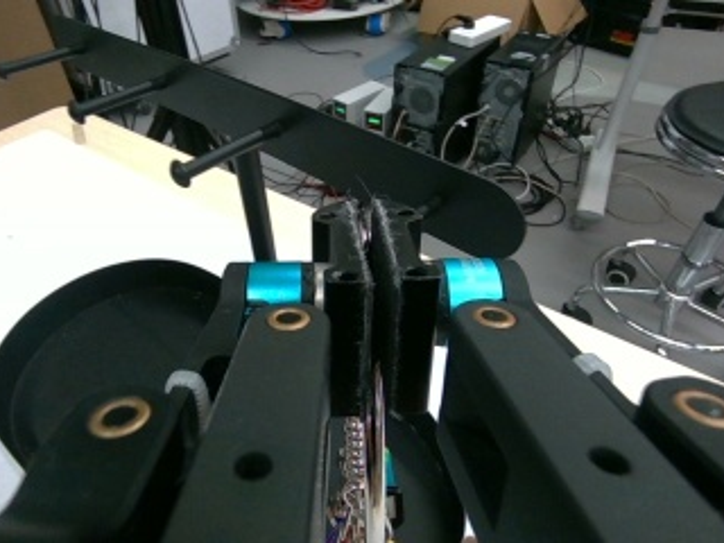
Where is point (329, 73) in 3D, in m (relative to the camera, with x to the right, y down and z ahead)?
(-0.154, -0.912, 2.254)

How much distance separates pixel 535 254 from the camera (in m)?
1.376

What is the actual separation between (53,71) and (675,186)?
6.926 ft

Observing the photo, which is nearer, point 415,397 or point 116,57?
point 415,397

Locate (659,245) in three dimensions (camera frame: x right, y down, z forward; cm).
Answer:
(69.2, -6.1, 120.1)

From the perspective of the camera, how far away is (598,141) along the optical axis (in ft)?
5.456

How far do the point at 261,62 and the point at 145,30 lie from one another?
1.217 metres

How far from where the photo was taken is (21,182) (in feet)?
1.550

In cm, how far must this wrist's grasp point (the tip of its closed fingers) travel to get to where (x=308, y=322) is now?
3.8

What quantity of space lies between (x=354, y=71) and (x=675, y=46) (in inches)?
50.40

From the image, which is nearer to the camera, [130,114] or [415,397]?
[415,397]

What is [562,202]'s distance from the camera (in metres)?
1.538

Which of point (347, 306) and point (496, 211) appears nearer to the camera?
point (347, 306)

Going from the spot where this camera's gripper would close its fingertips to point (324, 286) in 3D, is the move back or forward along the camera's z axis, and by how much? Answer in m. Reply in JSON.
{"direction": "back", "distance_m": 0.025}

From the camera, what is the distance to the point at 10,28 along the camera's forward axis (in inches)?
58.60

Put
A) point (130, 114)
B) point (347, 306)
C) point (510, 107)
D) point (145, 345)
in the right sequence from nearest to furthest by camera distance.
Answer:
point (347, 306), point (145, 345), point (510, 107), point (130, 114)

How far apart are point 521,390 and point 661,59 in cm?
174.0

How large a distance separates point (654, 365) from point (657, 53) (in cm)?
144.9

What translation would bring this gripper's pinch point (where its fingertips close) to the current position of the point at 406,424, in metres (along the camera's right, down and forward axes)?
(0.024, 0.079, 0.163)

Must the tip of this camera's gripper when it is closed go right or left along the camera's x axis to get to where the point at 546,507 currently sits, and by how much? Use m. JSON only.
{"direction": "right", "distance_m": 0.019}

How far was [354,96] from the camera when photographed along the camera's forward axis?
1719 millimetres

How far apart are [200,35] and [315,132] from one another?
7.280 feet

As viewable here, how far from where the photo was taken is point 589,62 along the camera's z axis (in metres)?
2.359

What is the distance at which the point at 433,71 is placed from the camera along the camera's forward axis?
1.398 metres

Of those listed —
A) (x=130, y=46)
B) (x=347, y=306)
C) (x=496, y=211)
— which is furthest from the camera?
(x=130, y=46)

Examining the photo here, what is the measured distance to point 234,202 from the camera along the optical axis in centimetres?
45.3

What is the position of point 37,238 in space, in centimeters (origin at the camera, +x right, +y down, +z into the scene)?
(-28.4, -2.9, 40.7)
